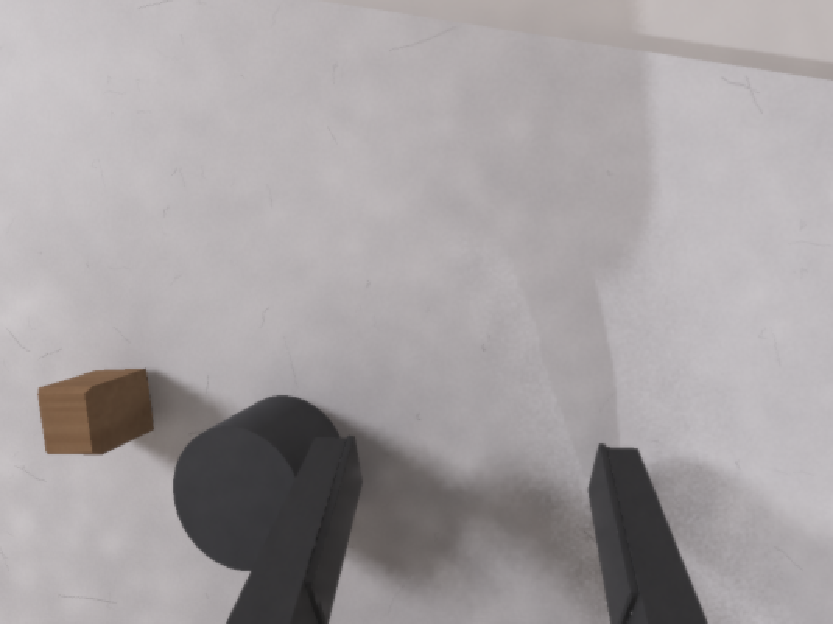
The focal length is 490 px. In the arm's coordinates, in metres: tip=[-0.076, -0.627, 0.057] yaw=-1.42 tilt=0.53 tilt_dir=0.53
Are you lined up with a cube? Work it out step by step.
Cube: at (95, 411)
Going straight down, the gripper lands at: (485, 441)
Gap right in the picture ≈ -0.098 m
Gap up in the picture ≈ 0.003 m
Picture right, in the arm's axes = (cos(yaw), sin(yaw)) = (cos(-1.42), sin(-1.42)) = (0.150, -0.989)
Picture up, in the arm's axes = (-sin(yaw), cos(yaw)) = (0.989, 0.150)
Move = gap right * picture right + gap up * picture up = -0.098 * (0.150, -0.989) + 0.003 * (0.989, 0.150) = (-0.012, 0.097) m
New position = tip + move = (-0.076, -0.627) + (-0.012, 0.097) = (-0.088, -0.530) m
Length of the move = sqrt((-0.012)^2 + 0.097^2) = 0.098 m
Lined up (within 0.02 m)? 0.098 >= 0.02, so no
